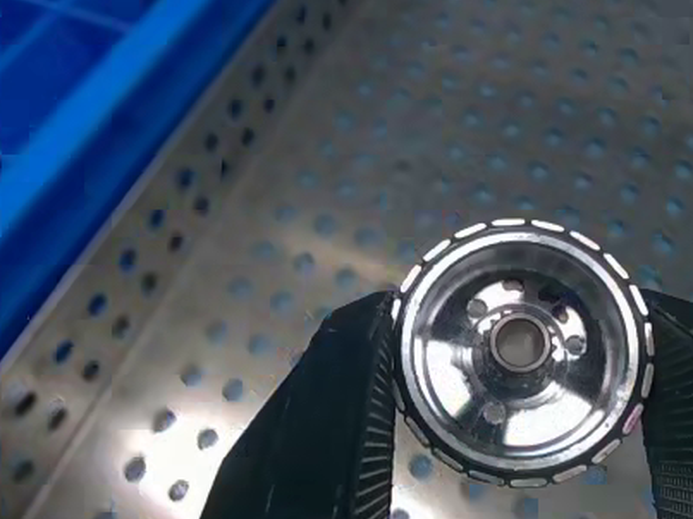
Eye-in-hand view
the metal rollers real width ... 3.3 centimetres
